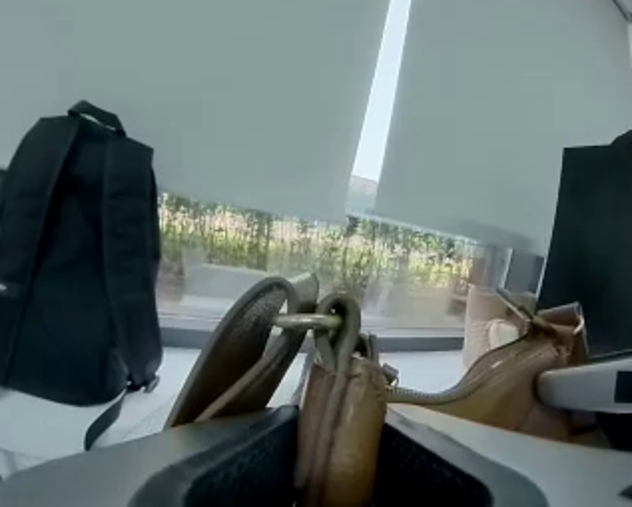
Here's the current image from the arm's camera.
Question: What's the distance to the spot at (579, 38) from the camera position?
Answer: 92 centimetres

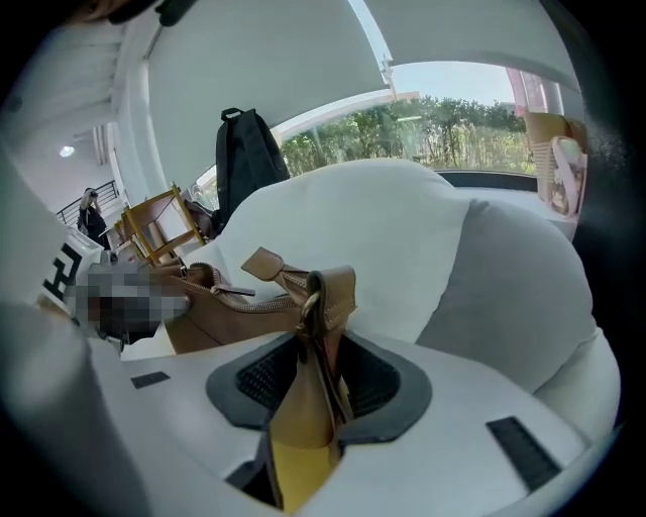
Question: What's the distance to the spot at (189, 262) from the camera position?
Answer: 31 centimetres

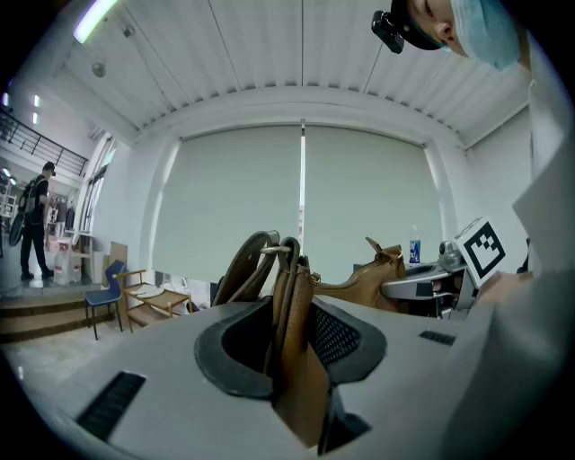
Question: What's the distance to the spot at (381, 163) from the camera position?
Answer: 128 centimetres

